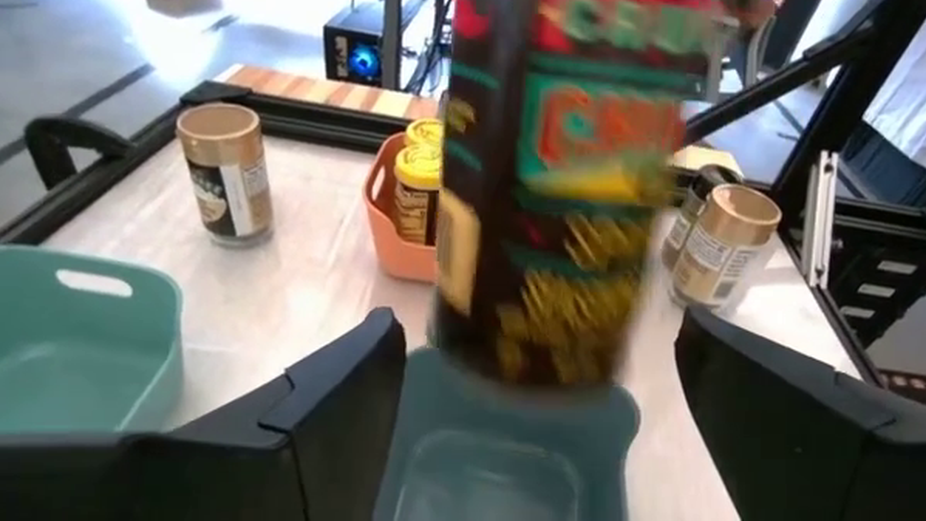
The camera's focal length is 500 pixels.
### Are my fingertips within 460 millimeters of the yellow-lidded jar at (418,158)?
Yep

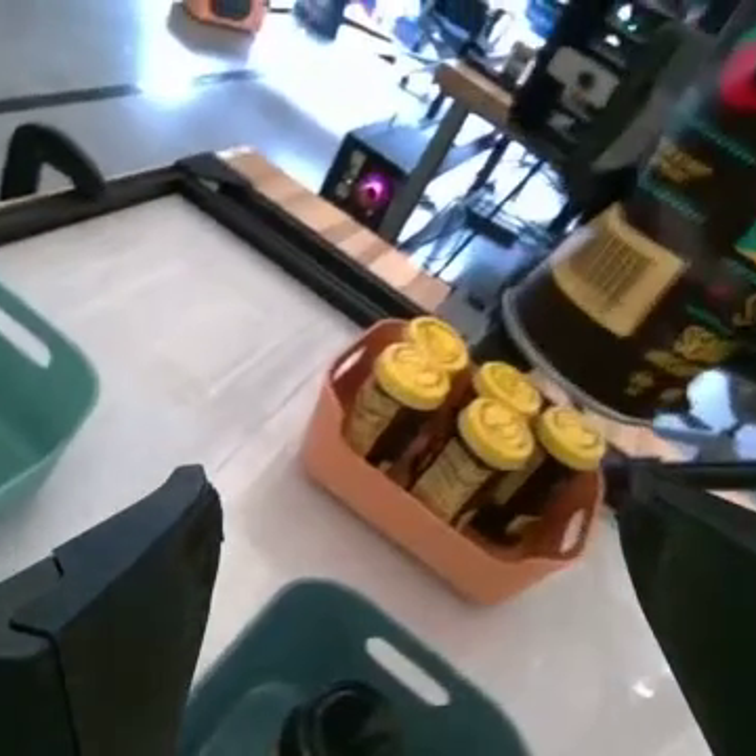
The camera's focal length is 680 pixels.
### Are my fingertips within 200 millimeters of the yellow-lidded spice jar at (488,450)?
Nope

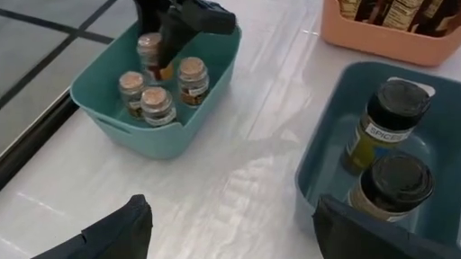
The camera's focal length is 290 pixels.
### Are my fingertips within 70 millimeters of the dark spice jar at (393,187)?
Nope

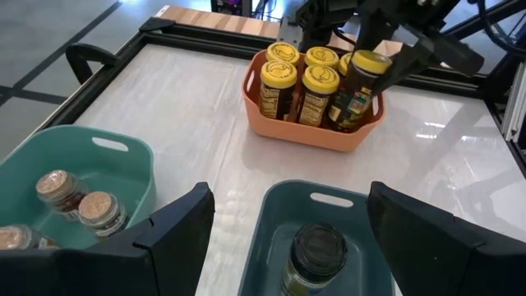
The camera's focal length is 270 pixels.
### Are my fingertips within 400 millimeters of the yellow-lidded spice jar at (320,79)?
Yep

